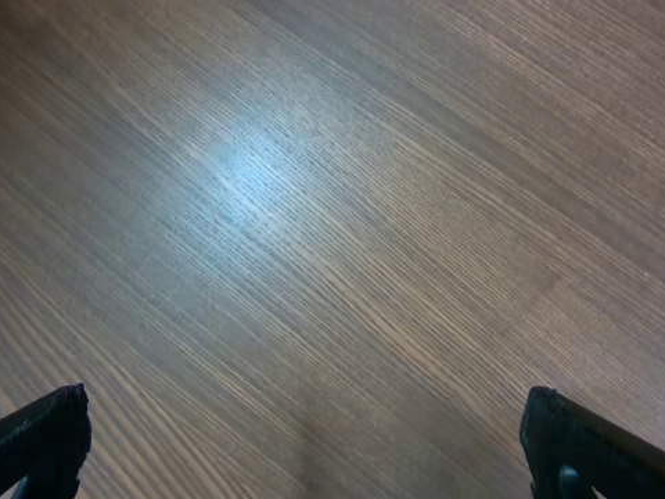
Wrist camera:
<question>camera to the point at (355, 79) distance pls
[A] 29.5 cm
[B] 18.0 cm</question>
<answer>[A] 29.5 cm</answer>
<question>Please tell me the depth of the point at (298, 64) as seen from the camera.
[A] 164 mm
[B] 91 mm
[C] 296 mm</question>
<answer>[C] 296 mm</answer>
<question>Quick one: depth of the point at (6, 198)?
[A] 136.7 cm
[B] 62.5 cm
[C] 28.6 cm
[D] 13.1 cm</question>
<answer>[C] 28.6 cm</answer>
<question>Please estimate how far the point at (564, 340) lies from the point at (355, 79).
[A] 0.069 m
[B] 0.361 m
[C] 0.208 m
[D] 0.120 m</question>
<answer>[C] 0.208 m</answer>
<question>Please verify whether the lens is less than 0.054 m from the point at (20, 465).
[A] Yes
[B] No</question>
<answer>[B] No</answer>
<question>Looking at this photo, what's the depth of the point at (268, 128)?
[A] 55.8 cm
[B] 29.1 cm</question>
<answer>[B] 29.1 cm</answer>
